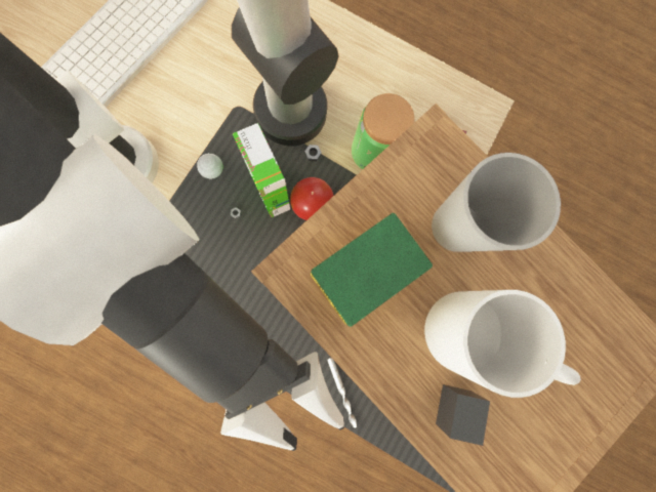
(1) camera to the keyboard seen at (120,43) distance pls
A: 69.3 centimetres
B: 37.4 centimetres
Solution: A
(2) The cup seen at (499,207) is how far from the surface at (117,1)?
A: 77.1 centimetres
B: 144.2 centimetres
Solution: A
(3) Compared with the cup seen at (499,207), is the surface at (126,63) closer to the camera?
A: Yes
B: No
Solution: B
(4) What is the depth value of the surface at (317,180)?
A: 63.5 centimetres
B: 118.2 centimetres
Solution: A
